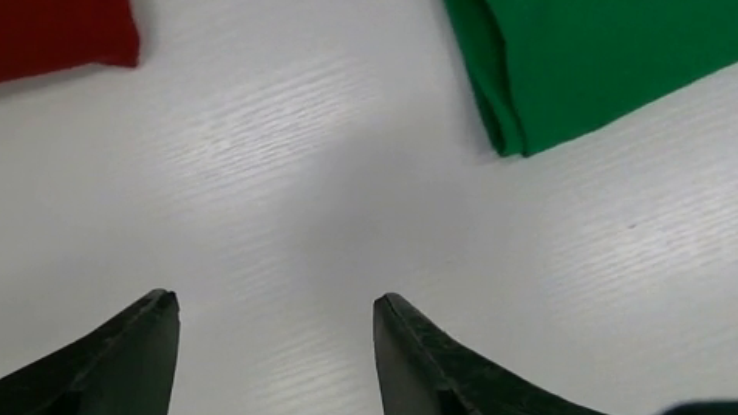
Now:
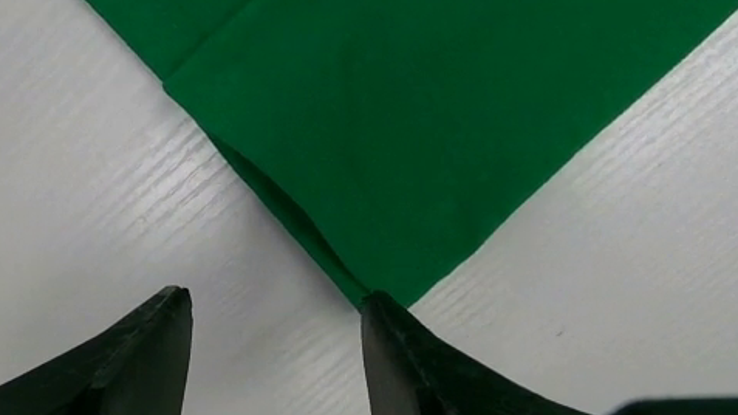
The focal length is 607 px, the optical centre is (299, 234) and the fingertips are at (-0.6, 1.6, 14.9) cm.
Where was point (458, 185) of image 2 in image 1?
[608, 70]
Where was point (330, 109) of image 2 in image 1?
out of view
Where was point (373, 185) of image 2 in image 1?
[548, 45]
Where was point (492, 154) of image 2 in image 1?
[642, 56]
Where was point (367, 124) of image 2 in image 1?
out of view
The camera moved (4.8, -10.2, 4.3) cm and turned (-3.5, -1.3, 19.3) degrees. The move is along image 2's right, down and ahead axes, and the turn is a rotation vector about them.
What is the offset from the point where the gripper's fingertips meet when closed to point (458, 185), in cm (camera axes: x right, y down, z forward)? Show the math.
Match in image 1: (608, 70)
Lens distortion: small
Without the rotation = (608, 70) rotated by (3.5, 1.3, -19.3) degrees = (552, -71)
Shift in y = -71 - 185 = -256 px
Pixels from centre = -71 - 234 = -305 px
Depth = (focal length × move down - pixels from centre × move ahead) / shift = (607 × (-10.2) - (-305) × 4.3) / (-256) = (-6191.4 - (-1311.5)) / (-256) = -4879.9 / (-256) = 19.1 cm
Right of the camera = (x - centre x) × depth / focal length = (458 - 299) × 19.1 / 607 = 5.0 cm
Down from the camera = (y - centre y) × depth / focal length = (185 - 234) × 19.1 / 607 = -1.5 cm
From the fingertips = (right, down, depth) - fingertips = (5.0, -1.5, 19.1) - (-0.6, 1.6, 14.9) = (5.6, -3.1, 4.2) cm
Is that point where the fingertips would close? no
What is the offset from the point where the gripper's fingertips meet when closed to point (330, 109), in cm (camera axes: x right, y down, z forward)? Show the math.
Match in image 1: out of view, so can't triangulate
Depth by eye ≈ 18.1 cm
Right of the camera = (x - centre x) × depth / focal length = (330 - 299) × 18.1 / 607 = 0.9 cm
Down from the camera = (y - centre y) × depth / focal length = (109 - 234) × 18.1 / 607 = -3.7 cm
From the fingertips = (right, down, depth) - fingertips = (0.9, -3.7, 18.1) - (-0.6, 1.6, 14.9) = (1.5, -5.3, 3.2) cm
Is that point where the fingertips would close? no
